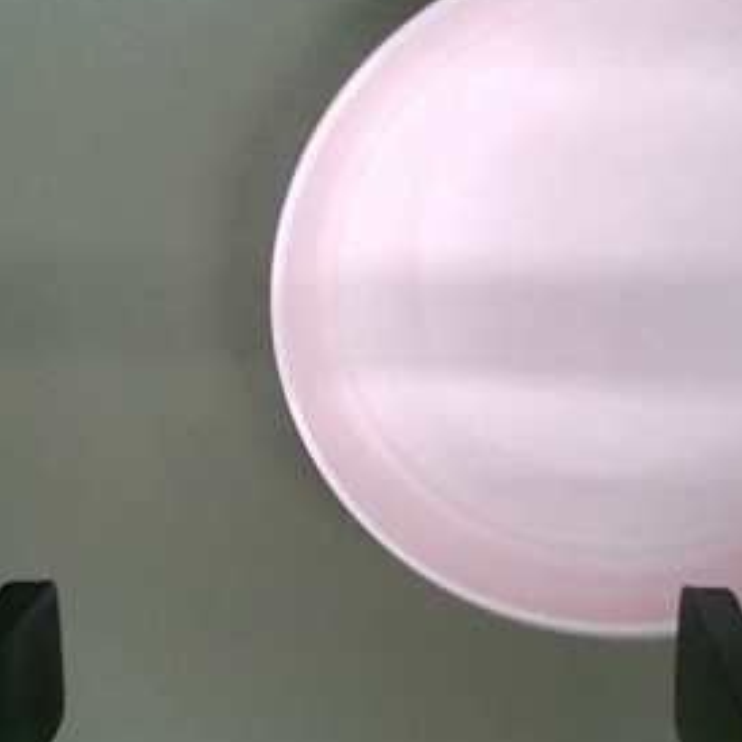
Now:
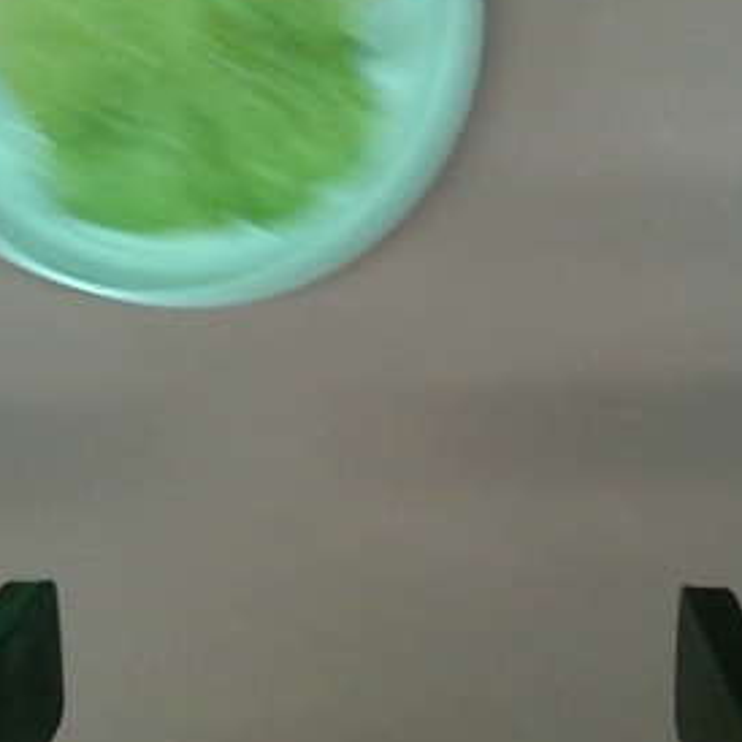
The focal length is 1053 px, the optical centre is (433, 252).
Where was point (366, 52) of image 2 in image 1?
out of view
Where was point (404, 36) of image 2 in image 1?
out of view
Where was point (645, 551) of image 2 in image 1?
out of view
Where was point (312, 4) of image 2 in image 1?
out of view
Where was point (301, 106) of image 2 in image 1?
out of view
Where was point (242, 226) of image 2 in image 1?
out of view
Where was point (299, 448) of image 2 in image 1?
out of view
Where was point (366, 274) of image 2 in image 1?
out of view
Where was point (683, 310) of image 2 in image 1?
out of view
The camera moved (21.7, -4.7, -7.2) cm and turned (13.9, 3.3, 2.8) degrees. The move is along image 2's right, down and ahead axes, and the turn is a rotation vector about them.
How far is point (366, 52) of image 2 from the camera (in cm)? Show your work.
Match in image 1: out of view, so can't triangulate
Estimated depth ≈ 34.5 cm
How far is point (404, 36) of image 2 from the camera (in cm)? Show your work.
Match in image 1: out of view, so can't triangulate
Estimated depth ≈ 35.1 cm
